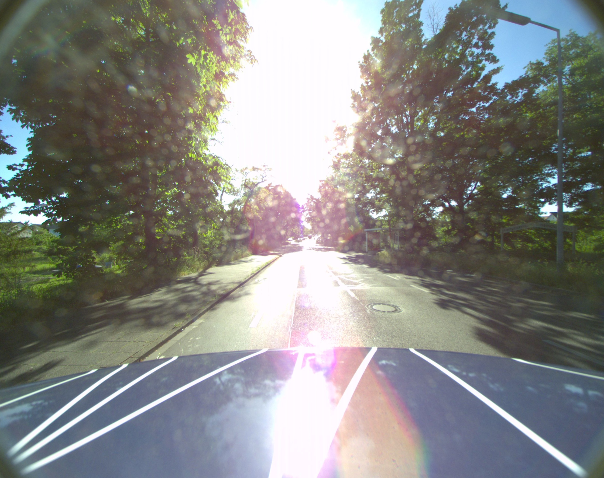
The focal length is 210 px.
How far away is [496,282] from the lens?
24.6ft

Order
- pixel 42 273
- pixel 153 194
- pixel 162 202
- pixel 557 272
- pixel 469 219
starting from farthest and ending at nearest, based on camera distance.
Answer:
pixel 42 273 > pixel 469 219 > pixel 162 202 > pixel 153 194 > pixel 557 272

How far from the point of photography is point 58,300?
16.2 feet

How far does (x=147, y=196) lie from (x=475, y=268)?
14455 millimetres

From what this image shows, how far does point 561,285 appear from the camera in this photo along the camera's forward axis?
6020 millimetres

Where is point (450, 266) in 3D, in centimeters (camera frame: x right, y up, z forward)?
(731, -123, 1054)

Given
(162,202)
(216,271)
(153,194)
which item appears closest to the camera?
(153,194)

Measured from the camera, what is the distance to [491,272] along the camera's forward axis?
826 centimetres

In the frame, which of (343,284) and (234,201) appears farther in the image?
(234,201)

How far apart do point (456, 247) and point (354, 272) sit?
16914 millimetres

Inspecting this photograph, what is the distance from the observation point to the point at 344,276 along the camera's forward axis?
961 cm

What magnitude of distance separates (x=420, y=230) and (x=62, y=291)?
3492cm

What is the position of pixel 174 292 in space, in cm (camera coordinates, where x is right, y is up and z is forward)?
(-403, -160, 666)

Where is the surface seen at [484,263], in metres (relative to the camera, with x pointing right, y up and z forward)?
(8.64, -1.05, 10.12)

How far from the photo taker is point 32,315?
4176mm

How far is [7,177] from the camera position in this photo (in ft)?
16.0

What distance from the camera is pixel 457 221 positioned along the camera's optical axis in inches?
901

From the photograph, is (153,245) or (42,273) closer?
(153,245)

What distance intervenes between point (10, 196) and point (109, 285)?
2.86 m

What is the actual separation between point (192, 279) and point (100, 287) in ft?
9.74

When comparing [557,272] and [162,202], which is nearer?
[557,272]

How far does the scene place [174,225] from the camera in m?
12.2

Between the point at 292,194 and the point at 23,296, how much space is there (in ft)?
140
